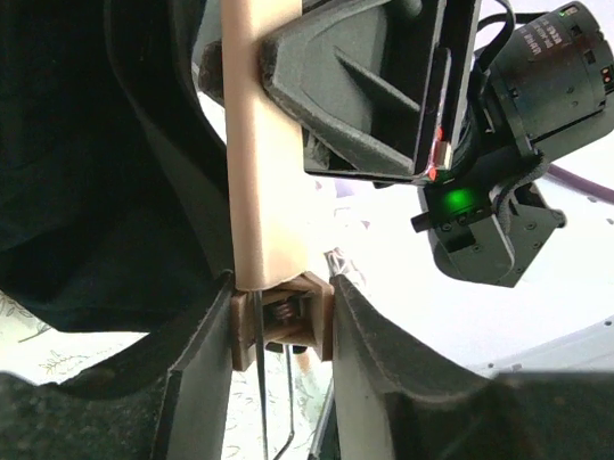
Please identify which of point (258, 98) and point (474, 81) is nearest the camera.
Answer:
Point (258, 98)
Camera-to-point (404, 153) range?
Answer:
Approximately 6.9 inches
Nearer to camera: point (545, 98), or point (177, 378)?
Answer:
Point (177, 378)
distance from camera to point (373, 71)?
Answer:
Approximately 6.8 inches
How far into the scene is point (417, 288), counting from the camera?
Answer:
Approximately 31.9 inches
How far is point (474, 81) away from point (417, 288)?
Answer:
Approximately 23.3 inches
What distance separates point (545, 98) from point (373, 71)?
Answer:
Approximately 4.6 inches
